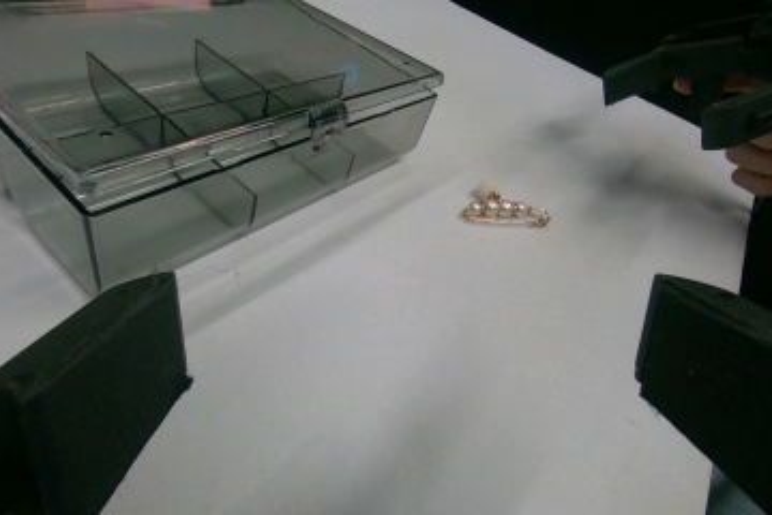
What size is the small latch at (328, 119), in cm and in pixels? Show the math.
True size ≈ 1.5 cm
Edge pixels: (326, 103), (331, 141)
Size in pixels = √((331 − 326)² + (141 − 103)²) = 38 px
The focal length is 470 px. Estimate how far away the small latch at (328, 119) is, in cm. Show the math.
Distance = focal length × true size / size in pixels = 470 × 1.5 / 38 = 18.6 cm
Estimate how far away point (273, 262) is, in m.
0.193
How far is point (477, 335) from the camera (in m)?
0.198
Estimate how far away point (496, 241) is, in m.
0.248
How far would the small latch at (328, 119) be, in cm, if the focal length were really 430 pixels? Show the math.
Distance = focal length × true size / size in pixels = 430 × 1.5 / 38 = 17.0 cm
